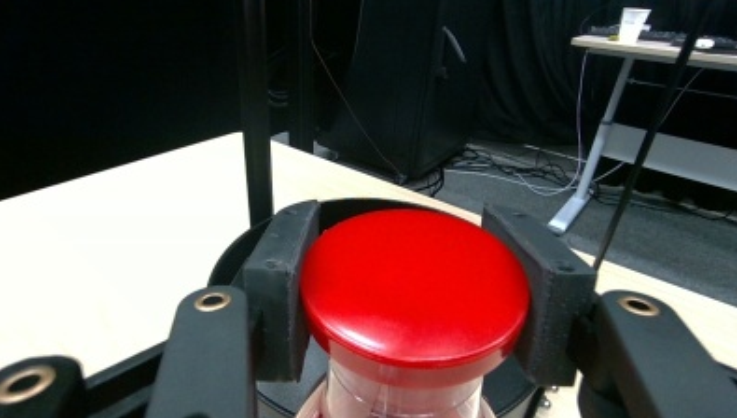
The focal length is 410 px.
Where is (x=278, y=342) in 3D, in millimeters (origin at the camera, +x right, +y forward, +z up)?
(-16, 73, -24)

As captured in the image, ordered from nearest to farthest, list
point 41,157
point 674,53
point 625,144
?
point 41,157, point 674,53, point 625,144

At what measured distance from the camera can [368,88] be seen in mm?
1720

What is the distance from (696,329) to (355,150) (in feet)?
5.389

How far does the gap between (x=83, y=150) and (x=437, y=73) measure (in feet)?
4.069

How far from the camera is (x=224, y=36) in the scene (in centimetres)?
143.6

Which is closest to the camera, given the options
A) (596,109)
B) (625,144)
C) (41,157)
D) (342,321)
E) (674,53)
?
(342,321)

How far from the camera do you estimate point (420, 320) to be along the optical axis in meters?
0.068

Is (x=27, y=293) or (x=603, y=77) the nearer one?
(x=27, y=293)

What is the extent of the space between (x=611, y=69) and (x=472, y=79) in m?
0.575

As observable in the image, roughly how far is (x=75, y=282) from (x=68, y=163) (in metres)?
0.987

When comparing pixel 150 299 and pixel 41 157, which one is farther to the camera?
pixel 41 157

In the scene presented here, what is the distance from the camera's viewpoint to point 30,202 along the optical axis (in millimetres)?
436

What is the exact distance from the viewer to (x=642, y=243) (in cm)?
160.7

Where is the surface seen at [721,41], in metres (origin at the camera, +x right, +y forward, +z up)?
(1.078, 1.246, 0.511)

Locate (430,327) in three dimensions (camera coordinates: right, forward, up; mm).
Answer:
(10, 67, -19)

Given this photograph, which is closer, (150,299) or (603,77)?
(150,299)

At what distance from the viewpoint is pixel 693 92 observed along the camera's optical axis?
1570mm

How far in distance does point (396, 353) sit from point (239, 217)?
16.11 inches

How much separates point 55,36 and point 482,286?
50.38 inches

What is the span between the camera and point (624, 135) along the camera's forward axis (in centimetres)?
166.3

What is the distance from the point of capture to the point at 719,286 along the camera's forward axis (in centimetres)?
140.6

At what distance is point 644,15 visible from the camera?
4.008 feet
